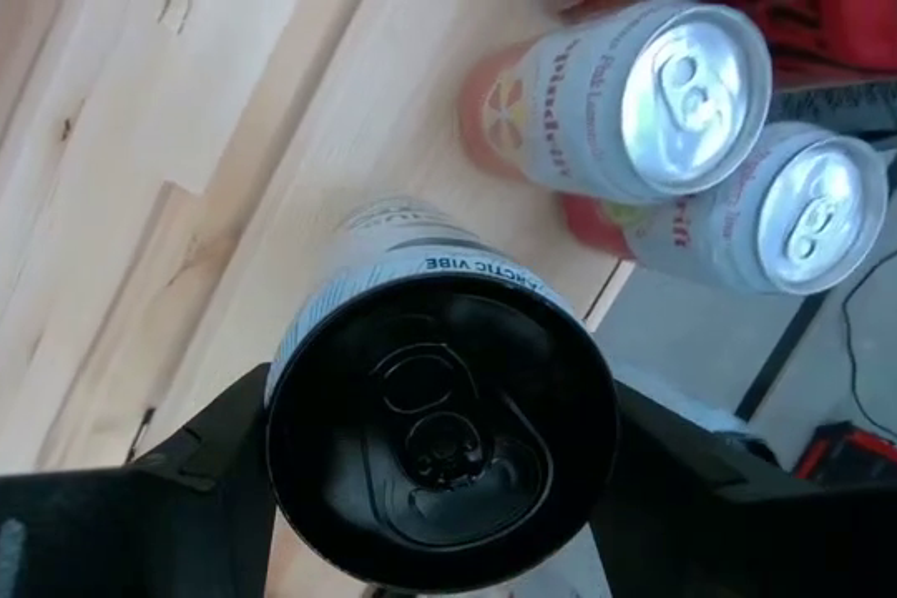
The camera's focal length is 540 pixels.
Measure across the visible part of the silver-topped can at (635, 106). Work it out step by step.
Physical size ~ 12.4 cm
Edges: (466, 152), (770, 70)
Size in the image = sqrt((770 - 466)**2 + (152 - 70)**2) = 315 px
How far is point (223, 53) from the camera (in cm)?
27.8
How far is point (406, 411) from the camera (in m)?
0.09
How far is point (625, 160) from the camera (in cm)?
17.0
